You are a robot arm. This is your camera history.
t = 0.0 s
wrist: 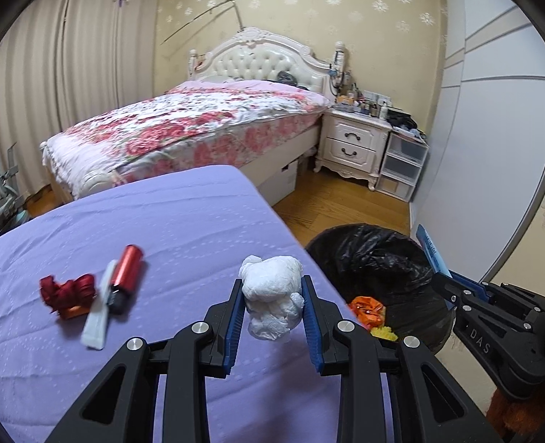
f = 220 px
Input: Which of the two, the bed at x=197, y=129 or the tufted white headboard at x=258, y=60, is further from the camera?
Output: The tufted white headboard.
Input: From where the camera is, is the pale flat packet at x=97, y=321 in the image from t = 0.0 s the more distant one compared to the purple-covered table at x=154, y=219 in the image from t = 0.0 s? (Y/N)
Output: N.
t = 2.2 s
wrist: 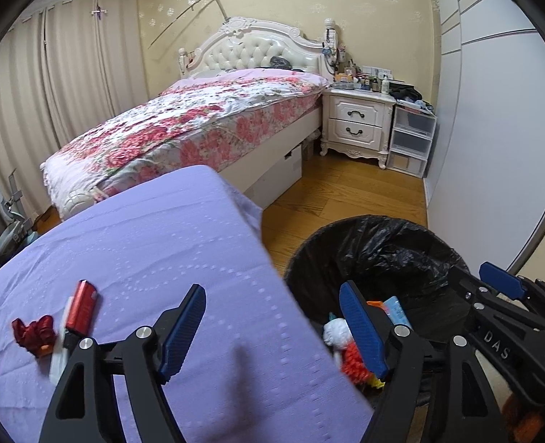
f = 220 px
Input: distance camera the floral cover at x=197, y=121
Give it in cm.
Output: Roughly 65.8 centimetres.
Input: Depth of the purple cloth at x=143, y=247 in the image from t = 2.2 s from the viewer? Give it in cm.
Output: Roughly 20.5 centimetres.
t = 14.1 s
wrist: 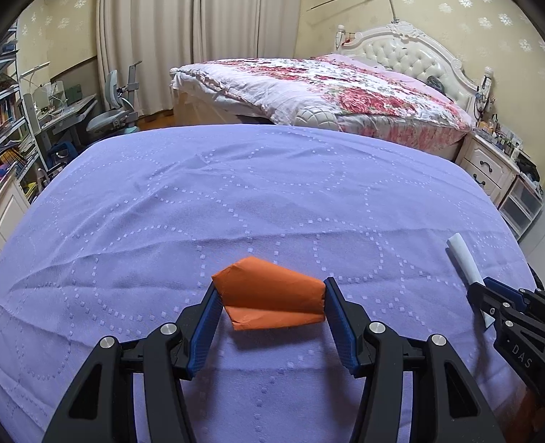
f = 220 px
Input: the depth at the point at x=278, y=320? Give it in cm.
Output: Roughly 10.4 centimetres.
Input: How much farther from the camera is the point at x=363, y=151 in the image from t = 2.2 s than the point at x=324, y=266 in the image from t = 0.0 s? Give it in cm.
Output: 115.6 centimetres.
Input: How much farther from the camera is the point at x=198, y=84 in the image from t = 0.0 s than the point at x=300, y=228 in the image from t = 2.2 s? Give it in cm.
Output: 76.6 centimetres.
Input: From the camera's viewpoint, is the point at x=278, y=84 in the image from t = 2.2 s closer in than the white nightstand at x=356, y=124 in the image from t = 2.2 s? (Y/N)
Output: Y.
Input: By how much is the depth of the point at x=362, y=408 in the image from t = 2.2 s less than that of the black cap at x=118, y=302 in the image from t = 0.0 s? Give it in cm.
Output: 6.1 centimetres.
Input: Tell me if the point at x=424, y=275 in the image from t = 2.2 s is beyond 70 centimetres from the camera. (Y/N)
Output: N.
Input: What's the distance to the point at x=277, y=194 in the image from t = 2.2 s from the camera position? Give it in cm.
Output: Roughly 131.8 centimetres.
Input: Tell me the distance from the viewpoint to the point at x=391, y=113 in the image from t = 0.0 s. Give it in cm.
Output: Roughly 145.8 centimetres.
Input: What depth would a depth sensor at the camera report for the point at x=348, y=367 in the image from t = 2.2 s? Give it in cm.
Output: Roughly 20.9 centimetres.
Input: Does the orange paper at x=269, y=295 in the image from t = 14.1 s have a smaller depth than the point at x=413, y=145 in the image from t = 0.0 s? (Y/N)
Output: Y.
